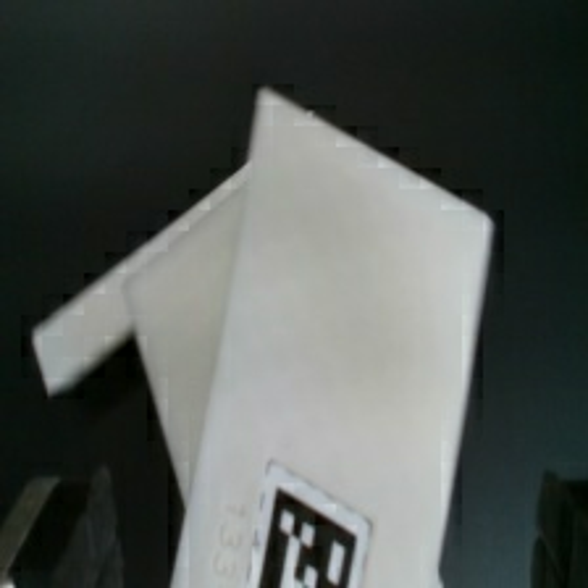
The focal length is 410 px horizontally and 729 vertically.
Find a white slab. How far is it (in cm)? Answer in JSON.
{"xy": [345, 353], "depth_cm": 9.8}
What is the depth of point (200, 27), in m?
0.254
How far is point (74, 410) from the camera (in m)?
0.248
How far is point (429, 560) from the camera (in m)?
0.099
